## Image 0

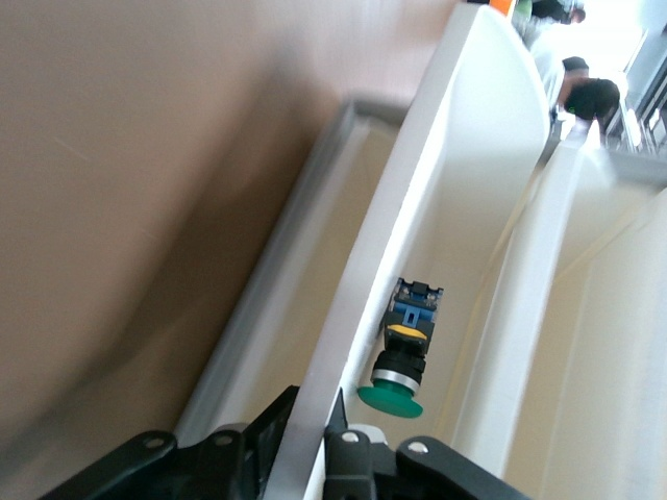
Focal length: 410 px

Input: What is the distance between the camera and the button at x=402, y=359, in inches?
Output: 8.9 inches.
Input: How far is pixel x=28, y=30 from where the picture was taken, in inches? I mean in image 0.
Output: 3.9 inches.
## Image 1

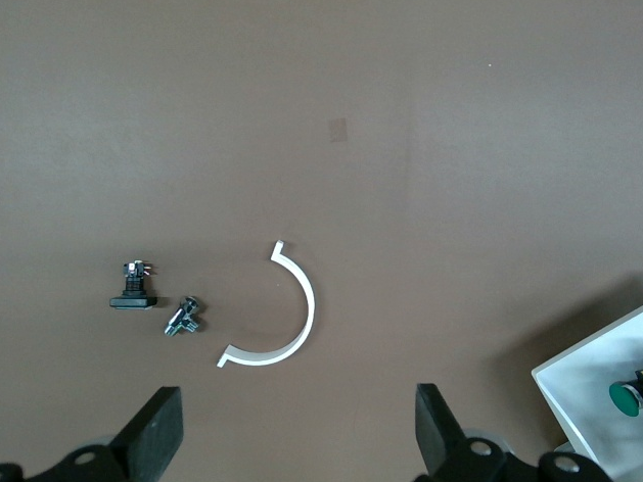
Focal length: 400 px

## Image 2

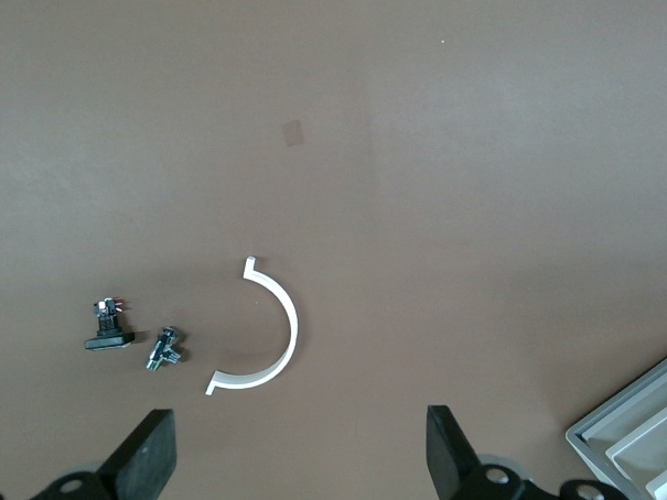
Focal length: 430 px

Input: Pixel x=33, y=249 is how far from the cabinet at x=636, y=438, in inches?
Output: 31.1 inches.
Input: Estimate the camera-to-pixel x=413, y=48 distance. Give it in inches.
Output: 20.7 inches.
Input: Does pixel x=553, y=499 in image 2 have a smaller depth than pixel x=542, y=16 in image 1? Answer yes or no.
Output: Yes.
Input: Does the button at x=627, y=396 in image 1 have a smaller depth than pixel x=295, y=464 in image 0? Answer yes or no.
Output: No.
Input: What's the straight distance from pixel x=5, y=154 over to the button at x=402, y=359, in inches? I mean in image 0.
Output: 7.6 inches.
